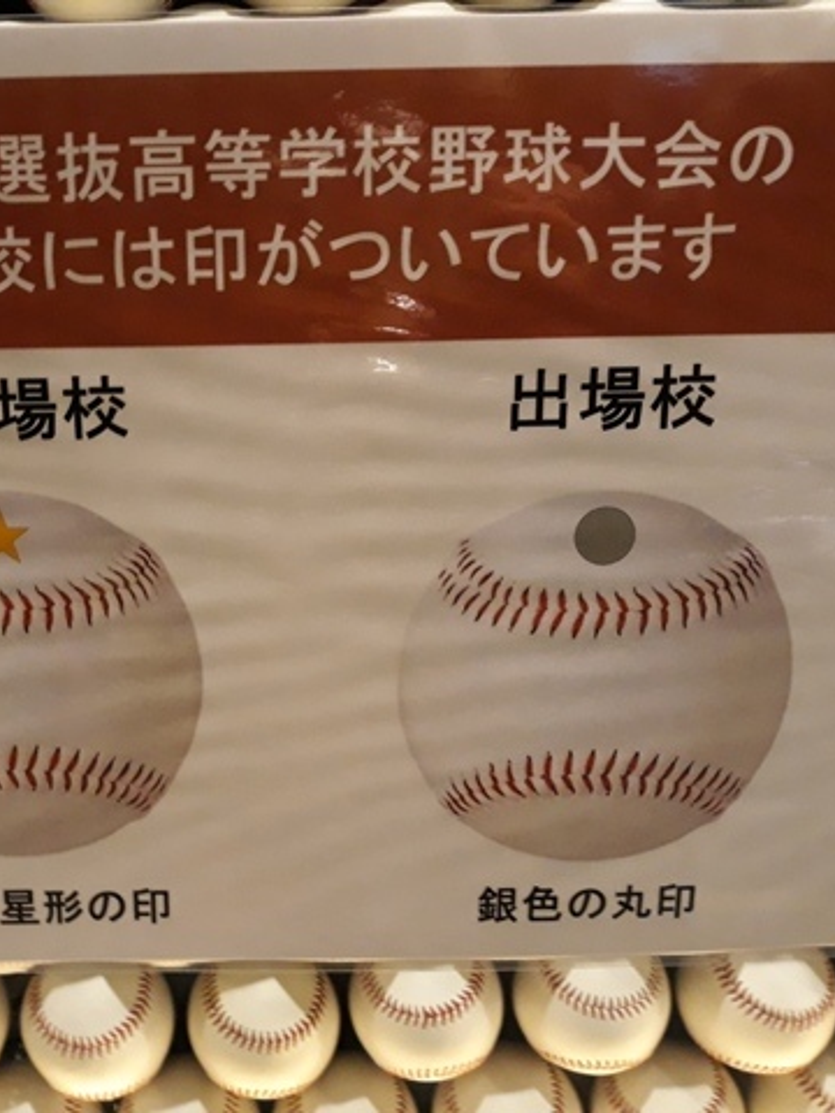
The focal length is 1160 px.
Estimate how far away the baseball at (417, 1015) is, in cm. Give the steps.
Endpoints: (349, 1016), (504, 1016)
Actual span ≈ 7.5 cm
Span in pixels = 504 - 349 = 155 px
Distance = focal length × actual span / span in pixels = 1160 × 7.5 / 155 = 56.1 cm
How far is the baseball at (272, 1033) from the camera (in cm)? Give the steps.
Endpoints: (187, 1031), (340, 1031)
Actual span ≈ 7.4 cm
Span in pixels = 340 - 187 = 153 px
Distance = focal length × actual span / span in pixels = 1160 × 7.4 / 153 = 56.1 cm
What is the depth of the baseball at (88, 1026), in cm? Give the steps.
Endpoints: (19, 1033), (173, 1033)
Actual span ≈ 7.4 cm
Span in pixels = 173 - 19 = 154 px
Distance = focal length × actual span / span in pixels = 1160 × 7.4 / 154 = 55.7 cm
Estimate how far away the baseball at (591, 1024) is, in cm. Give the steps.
Endpoints: (513, 1010), (671, 1010)
Actual span ≈ 7.7 cm
Span in pixels = 671 - 513 = 158 px
Distance = focal length × actual span / span in pixels = 1160 × 7.7 / 158 = 56.5 cm
